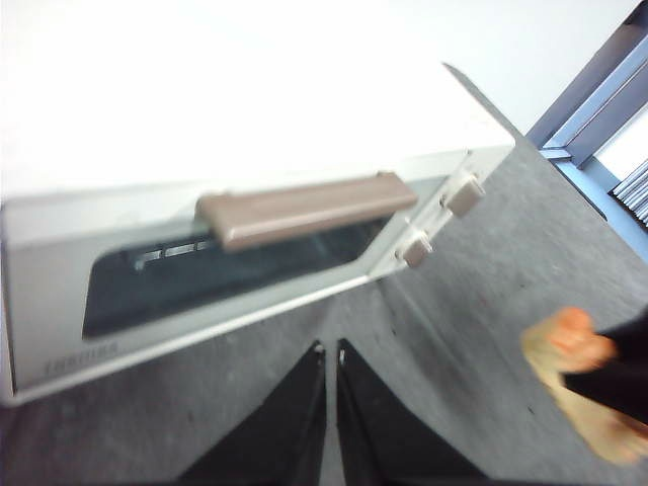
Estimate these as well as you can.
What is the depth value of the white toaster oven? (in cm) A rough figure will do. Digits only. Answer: 21
